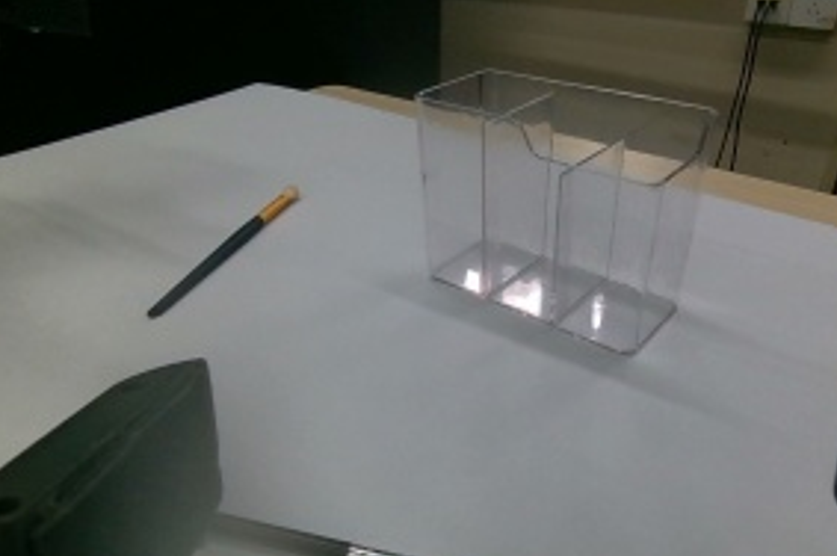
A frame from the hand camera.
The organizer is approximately 5 inches in width.
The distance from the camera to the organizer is 12 inches.
